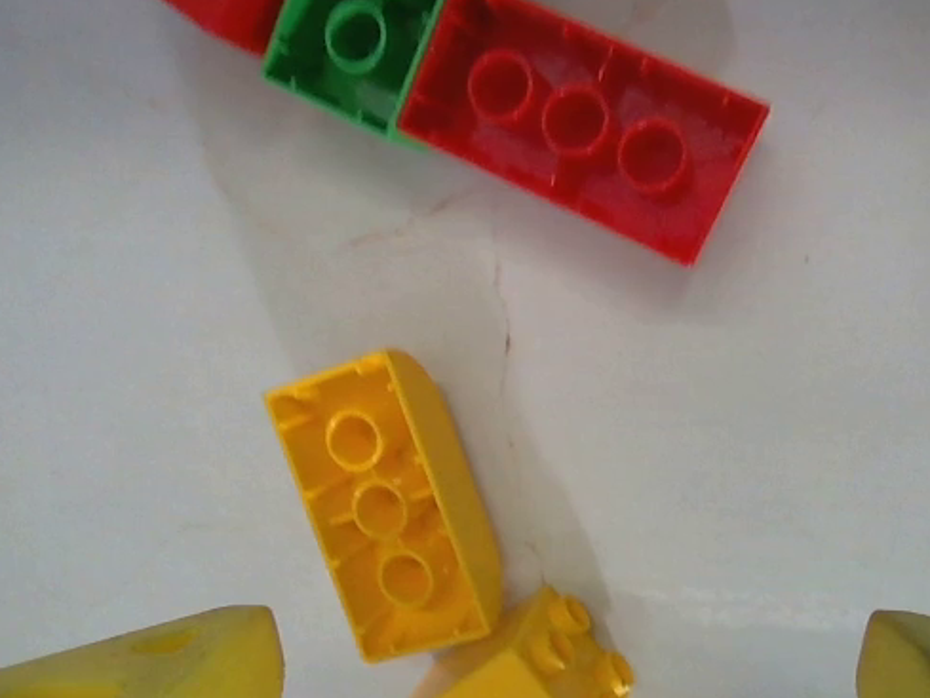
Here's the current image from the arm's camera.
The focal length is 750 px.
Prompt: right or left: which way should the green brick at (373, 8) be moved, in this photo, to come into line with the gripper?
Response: Right

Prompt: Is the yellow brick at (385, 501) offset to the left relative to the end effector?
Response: Yes

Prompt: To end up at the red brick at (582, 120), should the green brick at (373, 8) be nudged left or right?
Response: Right

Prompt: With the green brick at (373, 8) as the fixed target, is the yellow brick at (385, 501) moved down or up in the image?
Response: Up

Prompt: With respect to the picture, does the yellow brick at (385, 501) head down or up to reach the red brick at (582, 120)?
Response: Up

